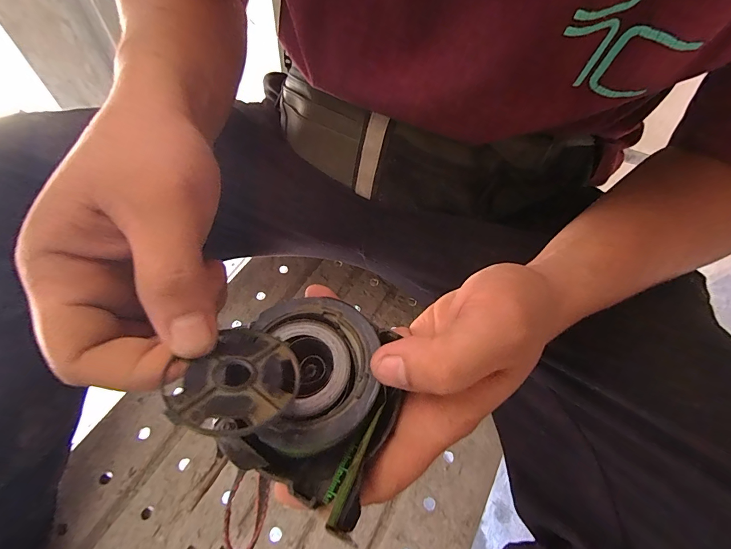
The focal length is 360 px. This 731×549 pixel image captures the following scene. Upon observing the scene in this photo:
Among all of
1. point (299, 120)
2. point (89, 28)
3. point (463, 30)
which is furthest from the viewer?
point (89, 28)

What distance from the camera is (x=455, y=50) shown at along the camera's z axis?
0.210 m

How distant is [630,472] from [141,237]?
1.047 ft

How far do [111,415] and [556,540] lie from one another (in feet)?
1.456

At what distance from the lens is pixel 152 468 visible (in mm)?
388

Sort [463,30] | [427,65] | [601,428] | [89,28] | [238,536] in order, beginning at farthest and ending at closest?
[89,28] → [238,536] → [601,428] → [427,65] → [463,30]

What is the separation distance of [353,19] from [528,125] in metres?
0.130

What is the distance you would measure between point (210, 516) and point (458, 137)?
16.41 inches

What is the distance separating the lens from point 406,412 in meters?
0.159

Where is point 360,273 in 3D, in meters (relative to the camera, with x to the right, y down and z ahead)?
(-0.008, -0.001, 0.518)

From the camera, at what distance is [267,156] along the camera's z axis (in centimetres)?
37.2

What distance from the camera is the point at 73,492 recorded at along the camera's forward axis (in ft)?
1.206

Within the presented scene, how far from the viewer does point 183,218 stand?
134mm

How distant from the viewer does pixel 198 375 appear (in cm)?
12.9

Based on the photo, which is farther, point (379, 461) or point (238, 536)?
point (238, 536)

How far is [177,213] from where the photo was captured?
13.2cm

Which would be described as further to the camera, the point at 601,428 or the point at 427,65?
the point at 601,428

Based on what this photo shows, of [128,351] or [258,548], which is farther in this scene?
[258,548]

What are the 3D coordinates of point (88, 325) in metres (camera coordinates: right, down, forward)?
(-0.102, 0.018, 0.132)

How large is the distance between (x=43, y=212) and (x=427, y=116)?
0.696 ft

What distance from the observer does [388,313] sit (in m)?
0.485

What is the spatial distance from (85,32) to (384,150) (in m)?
2.375

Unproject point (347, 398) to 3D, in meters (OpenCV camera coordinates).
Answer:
(-0.007, 0.051, 0.150)
